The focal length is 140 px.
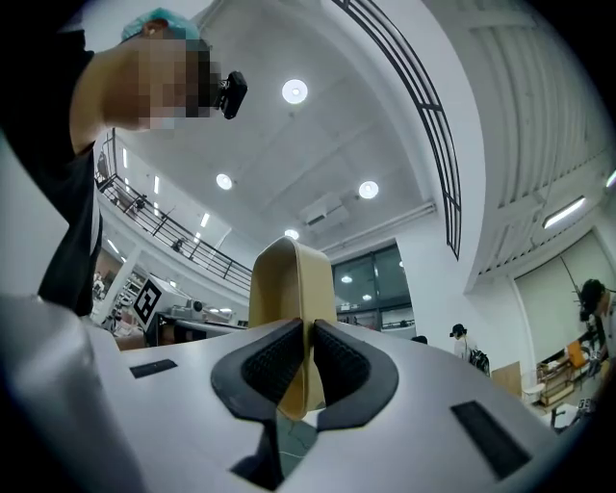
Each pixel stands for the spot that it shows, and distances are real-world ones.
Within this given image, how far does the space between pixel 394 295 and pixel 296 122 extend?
5221 mm

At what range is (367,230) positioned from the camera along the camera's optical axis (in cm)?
436.6

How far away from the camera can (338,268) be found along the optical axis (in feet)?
17.56

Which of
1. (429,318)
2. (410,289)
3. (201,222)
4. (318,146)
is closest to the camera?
(429,318)

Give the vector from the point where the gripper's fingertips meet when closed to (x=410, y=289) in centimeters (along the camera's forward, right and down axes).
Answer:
(281.6, 235.4, 89.8)

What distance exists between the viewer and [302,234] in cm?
591.2

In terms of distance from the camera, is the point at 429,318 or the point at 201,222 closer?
the point at 429,318

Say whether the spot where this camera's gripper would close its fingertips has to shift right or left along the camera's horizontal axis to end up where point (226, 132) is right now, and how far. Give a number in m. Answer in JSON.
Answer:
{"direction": "left", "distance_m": 2.416}

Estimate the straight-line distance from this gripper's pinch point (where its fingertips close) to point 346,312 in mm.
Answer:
4606

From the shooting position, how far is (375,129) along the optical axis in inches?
115.08

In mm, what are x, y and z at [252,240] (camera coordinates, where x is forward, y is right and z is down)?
(5949, -2427, -351)

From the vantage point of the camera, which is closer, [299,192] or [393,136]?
[393,136]

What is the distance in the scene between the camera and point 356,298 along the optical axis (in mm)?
4160

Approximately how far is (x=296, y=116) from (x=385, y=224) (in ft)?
12.67

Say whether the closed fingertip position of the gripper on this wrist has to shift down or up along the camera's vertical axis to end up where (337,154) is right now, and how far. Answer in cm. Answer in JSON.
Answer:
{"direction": "up", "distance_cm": 270.9}

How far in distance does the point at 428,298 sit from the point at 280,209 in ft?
17.27

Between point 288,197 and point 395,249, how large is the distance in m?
3.94

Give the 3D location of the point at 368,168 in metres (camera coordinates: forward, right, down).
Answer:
(3.764, 1.707, -2.320)

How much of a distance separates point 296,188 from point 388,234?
3288mm

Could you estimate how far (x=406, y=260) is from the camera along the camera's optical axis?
10.965ft

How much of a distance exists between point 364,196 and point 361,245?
1.62 m

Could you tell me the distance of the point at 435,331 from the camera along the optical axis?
2.07 metres

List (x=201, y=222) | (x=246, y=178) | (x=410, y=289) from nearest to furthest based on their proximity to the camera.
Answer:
(x=410, y=289) < (x=246, y=178) < (x=201, y=222)

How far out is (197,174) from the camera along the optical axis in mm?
4245

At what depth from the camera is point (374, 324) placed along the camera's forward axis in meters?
3.38

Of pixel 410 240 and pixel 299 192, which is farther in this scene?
pixel 299 192

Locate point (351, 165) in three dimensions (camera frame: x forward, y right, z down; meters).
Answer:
(3.802, 1.227, -2.426)
